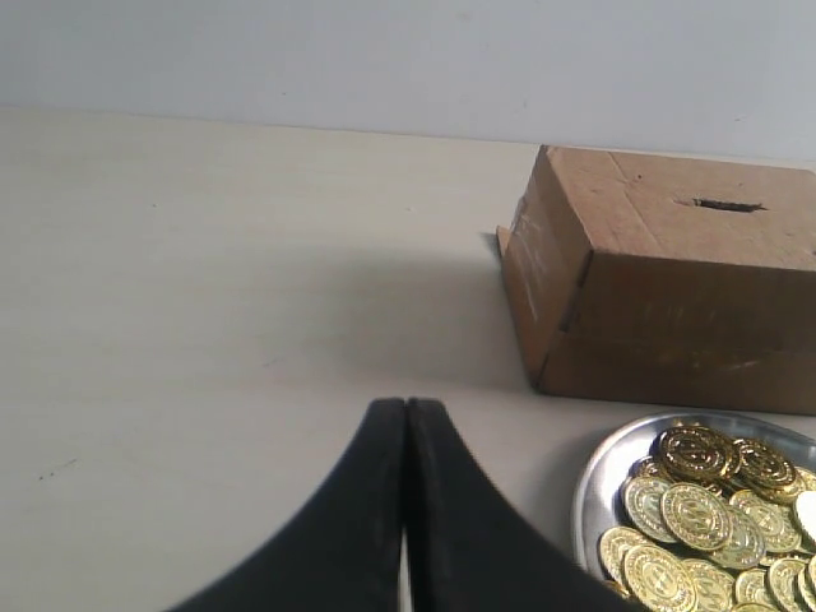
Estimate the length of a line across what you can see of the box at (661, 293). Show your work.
Real size ≈ 16.1 cm
Edges: (654, 401), (672, 159)
Size in pixels = √((672 - 654)² + (401 - 159)²) = 243 px
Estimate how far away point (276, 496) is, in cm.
30.3
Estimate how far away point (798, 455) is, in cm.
35.2
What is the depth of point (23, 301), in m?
0.397
